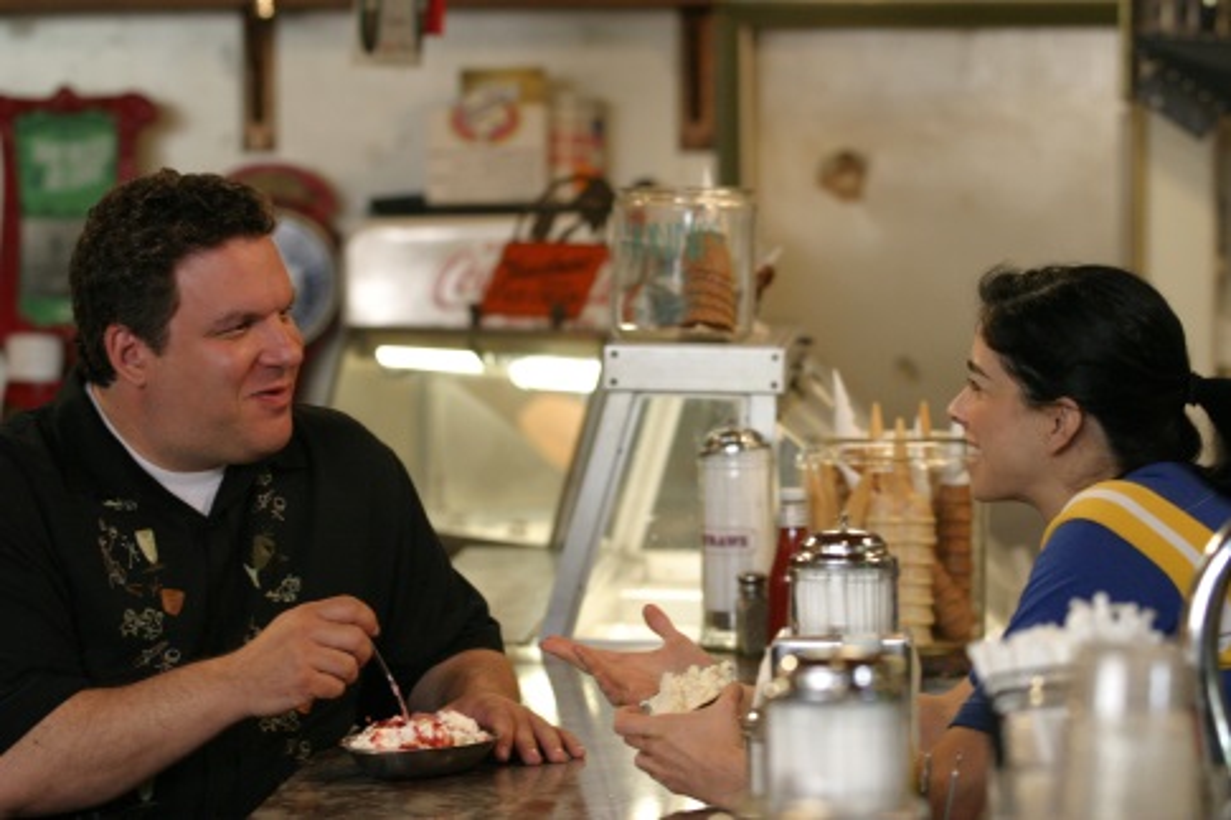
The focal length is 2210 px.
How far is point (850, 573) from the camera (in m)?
2.607
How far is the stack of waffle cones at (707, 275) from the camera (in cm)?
397.1
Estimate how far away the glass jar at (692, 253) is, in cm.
401.6
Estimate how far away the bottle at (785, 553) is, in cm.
364.8
